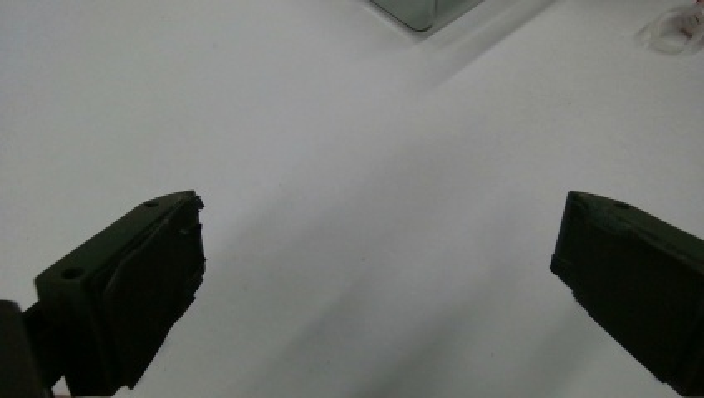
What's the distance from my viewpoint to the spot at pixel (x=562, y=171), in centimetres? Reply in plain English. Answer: From the lens, the spot at pixel (x=562, y=171) is about 14.9 cm away.
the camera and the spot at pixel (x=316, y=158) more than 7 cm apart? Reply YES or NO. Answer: YES
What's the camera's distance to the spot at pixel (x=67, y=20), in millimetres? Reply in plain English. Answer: From the lens, the spot at pixel (x=67, y=20) is about 229 mm away.
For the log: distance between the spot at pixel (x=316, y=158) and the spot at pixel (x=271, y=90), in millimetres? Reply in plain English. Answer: The vector from the spot at pixel (x=316, y=158) to the spot at pixel (x=271, y=90) has a length of 50 mm.
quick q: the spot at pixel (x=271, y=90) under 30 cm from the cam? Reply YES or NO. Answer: YES
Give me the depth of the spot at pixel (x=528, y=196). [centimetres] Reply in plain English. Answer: The spot at pixel (x=528, y=196) appears at a camera distance of 14.6 cm.
